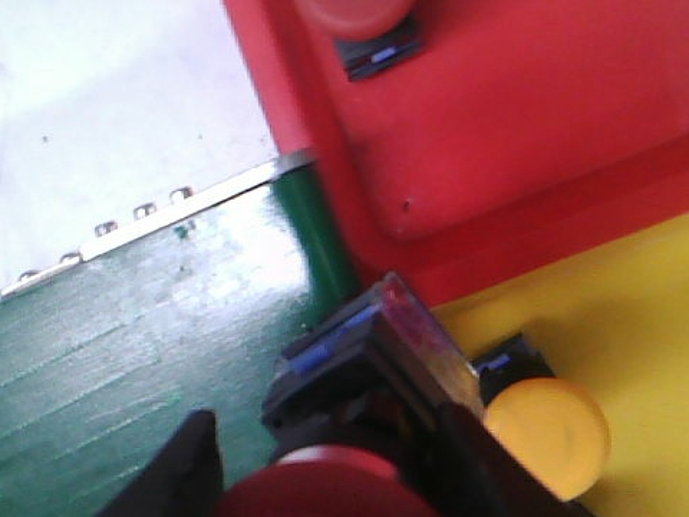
Checking: how far is the red tray at pixel (559,101) from my camera right now?
278 millimeters or so.

If you measured from the camera, would the yellow tray at pixel (688,387) or point (385,437) be closer?
Point (385,437), it seems.

What is the true 3D distance from the yellow tray at pixel (688,387) to point (508,392)?
Straight line: 109 millimeters.

Which sits closer to the camera, point (661,221) or point (508,392), in this frame?
Point (508,392) is the nearer one.

What's the depth of point (547,481) in this frame?
The camera is 215 millimeters from point (547,481).

Estimate the real-world distance between point (566,351) and the red tray at pixel (559,101).
Estimated: 98 millimeters.

Camera-to-point (340,342) range?
131 millimeters, roughly.

Range to point (567,158)?
Approximately 279 millimeters.

